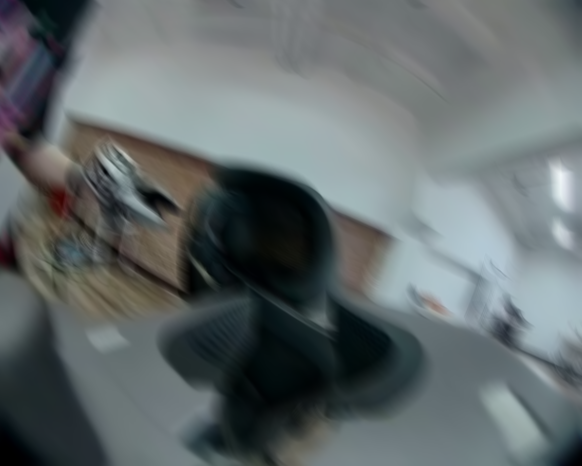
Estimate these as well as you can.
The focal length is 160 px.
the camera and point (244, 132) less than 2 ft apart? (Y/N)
N

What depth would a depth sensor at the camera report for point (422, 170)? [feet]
4.4

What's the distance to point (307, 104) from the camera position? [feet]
4.4

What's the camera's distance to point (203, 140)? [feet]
4.2

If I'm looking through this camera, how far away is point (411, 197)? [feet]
4.6

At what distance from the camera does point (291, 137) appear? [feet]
4.5

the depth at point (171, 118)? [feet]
4.0

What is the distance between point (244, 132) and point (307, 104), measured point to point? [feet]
2.4

